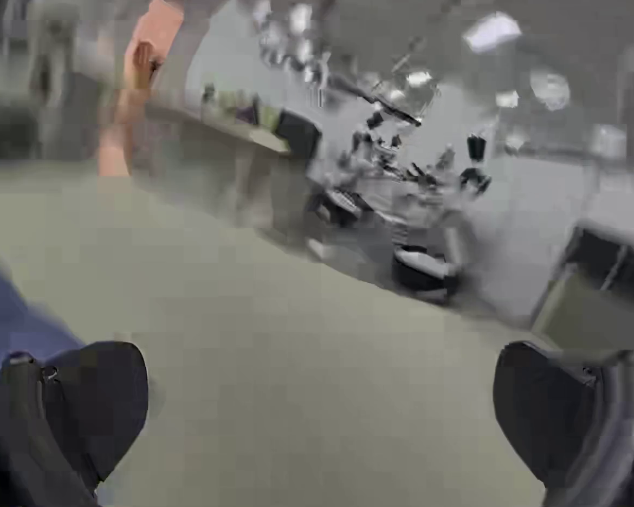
Prompt: Please compute the straight-line distance between the surface at (519, 197) and the surface at (198, 301). Round it. Answer in a sentence.
Response: A straight line from the surface at (519, 197) to the surface at (198, 301) would be 3.5 metres long.

Prompt: Please compute the straight-line distance between the surface at (115, 281) and the surface at (349, 158). Round it. Answer in a sentence.
Response: A straight line from the surface at (115, 281) to the surface at (349, 158) would be 3.5 metres long.

Prompt: Please compute the straight-line distance between the surface at (281, 228) and the surface at (426, 447). Round it. Answer in a sentence.
Response: A straight line from the surface at (281, 228) to the surface at (426, 447) would be 2.8 metres long.

Prompt: Which of the surface at (115, 281) and the surface at (519, 197) is at the greater distance from the camera? Answer in a sentence.
Response: Of the surface at (115, 281) and the surface at (519, 197), the one sitting further away is the surface at (519, 197).

